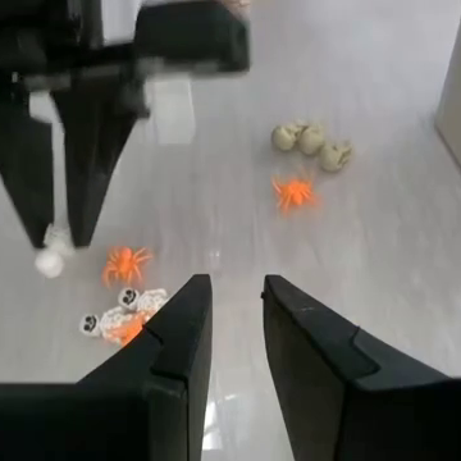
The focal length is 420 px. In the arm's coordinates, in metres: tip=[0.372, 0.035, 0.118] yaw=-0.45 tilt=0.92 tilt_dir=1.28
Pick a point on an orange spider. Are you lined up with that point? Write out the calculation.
Orange spider: pixel (295, 192)
Spot straight below the gripper: (277, 385)
Offset right in the picture ≈ 0.021 m
Offset up in the picture ≈ 0.110 m
Picture right, in the arm's axes = (cos(yaw), sin(yaw)) = (cos(-0.45), sin(-0.45)) = (0.900, -0.435)
Picture up, in the arm's axes = (-sin(yaw), cos(yaw)) = (0.435, 0.900)
Move = offset right × picture right + offset up × picture up = 0.021 × (0.900, -0.435) + 0.110 × (0.435, 0.900) = (0.067, 0.090) m
New position = tip + move = (0.372, 0.035) + (0.067, 0.090) = (0.439, 0.125) m
Distance to move = √(0.067² + 0.090²) = 0.112 m
Lined up (within 0.02 m)? 0.112 ≥ 0.02, so no
